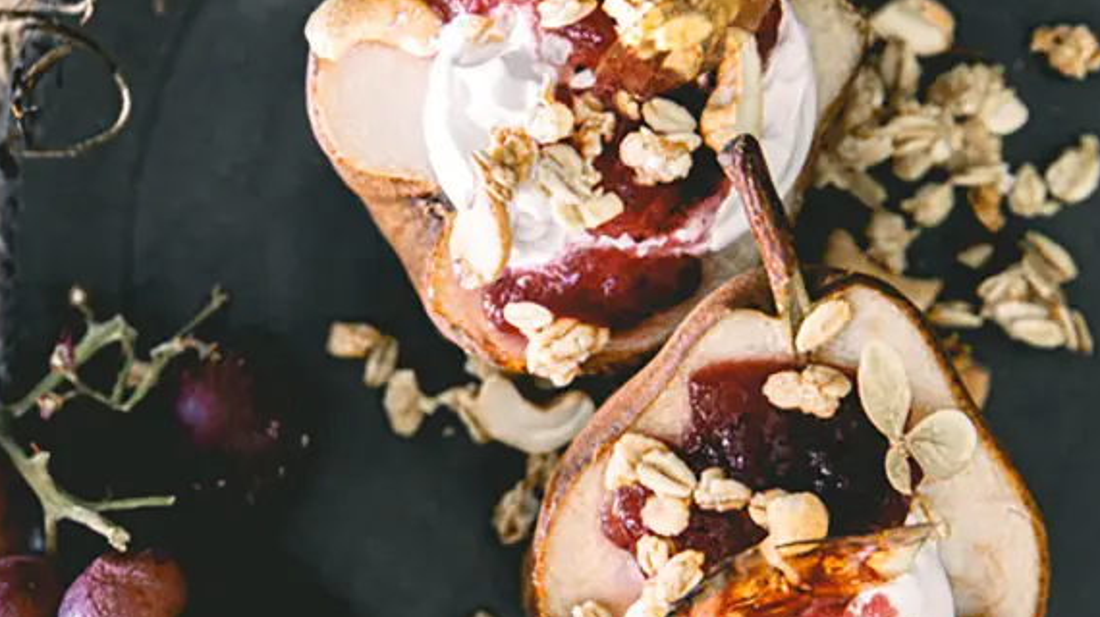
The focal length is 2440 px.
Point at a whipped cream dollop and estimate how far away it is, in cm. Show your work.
Pixel: (523, 83)
Edge pixels: (425, 116), (815, 134)
Span in the image = sqrt((815 - 425)^2 + (134 - 116)^2) = 390 px
True span ≈ 5.8 cm
Depth = focal length * true span / span in the image = 2440 * 5.8 / 390 = 36.3 cm
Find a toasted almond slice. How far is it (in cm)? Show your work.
Pixel: (373, 22)
Edge pixels: (305, 24), (439, 16)
Span in the image = sqrt((439 - 305)^2 + (24 - 16)^2) = 134 px
True span ≈ 2.0 cm
Depth = focal length * true span / span in the image = 2440 * 2.0 / 134 = 36.4 cm
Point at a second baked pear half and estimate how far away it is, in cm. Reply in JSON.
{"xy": [577, 93], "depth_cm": 35.4}
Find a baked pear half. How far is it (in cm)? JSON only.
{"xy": [790, 533], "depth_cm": 34.1}
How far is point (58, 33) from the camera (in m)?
0.383
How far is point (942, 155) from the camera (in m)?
0.389
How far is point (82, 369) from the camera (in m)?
0.396
